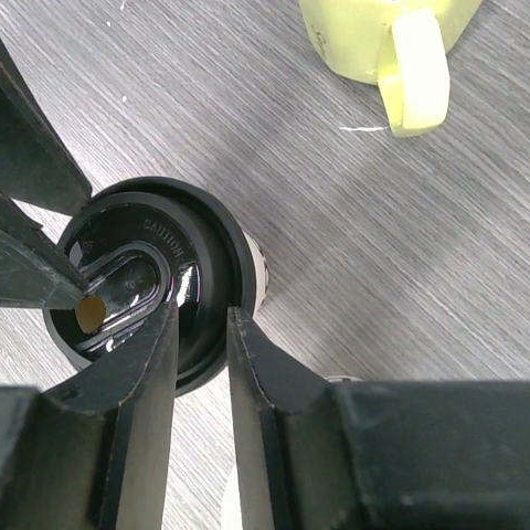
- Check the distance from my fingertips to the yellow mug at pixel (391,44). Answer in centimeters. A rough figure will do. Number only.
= 13
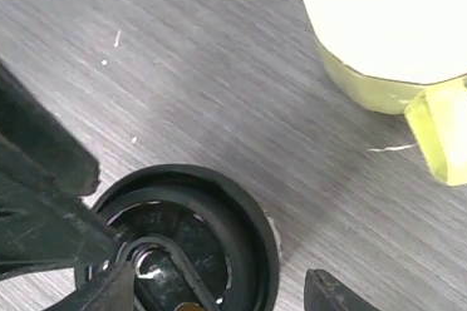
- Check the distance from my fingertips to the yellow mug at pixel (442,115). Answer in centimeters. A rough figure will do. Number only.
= 11
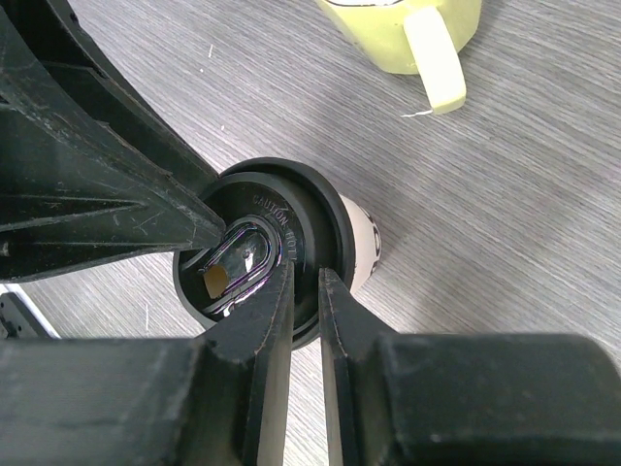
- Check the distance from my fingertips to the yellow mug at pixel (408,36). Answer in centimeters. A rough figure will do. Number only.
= 11
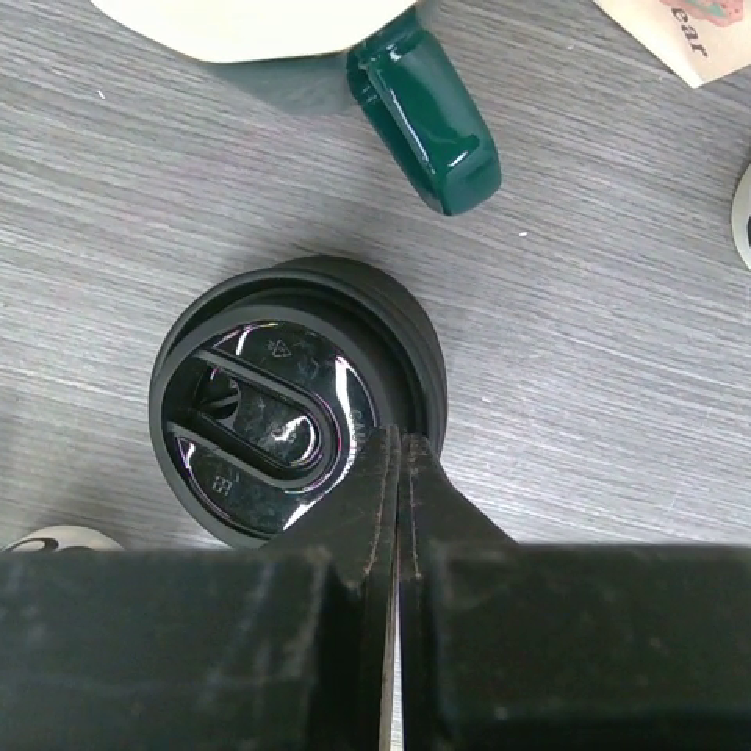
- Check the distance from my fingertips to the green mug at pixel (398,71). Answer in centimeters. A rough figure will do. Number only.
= 8
